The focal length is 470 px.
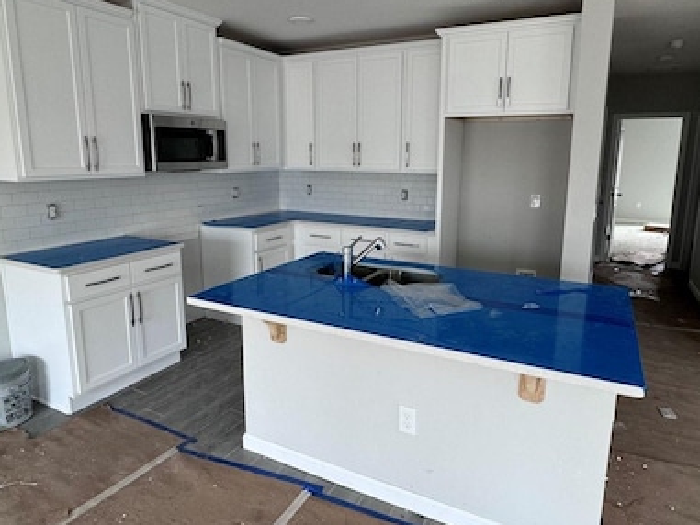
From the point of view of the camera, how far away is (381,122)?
4.19 metres

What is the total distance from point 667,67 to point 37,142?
6.37 metres

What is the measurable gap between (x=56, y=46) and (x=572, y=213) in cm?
332

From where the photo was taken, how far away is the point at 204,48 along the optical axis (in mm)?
3687

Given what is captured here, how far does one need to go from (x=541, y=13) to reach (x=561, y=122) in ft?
2.86

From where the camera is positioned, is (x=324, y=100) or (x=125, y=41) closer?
(x=125, y=41)

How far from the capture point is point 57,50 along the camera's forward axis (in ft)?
9.06

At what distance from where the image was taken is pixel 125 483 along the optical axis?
7.67 ft

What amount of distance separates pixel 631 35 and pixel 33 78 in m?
4.61

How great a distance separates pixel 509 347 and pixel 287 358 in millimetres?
1128

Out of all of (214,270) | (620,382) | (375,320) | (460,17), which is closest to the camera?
(620,382)

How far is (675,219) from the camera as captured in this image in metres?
6.20

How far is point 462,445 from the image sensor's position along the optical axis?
1990 mm

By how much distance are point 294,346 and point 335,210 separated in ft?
9.45

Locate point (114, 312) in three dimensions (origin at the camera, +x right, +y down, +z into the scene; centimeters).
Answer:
(-147, 31, 302)

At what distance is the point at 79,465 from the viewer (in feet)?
8.12

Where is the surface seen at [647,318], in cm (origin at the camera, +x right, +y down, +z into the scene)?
(288, 53, 451)

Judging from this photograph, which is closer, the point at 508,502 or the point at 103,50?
the point at 508,502

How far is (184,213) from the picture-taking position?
415cm

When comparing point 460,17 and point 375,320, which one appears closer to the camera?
point 375,320

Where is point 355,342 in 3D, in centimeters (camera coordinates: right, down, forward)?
(3, 35, 212)

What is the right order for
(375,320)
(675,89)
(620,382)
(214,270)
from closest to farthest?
(620,382) → (375,320) → (214,270) → (675,89)

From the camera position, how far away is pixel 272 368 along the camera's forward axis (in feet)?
7.85
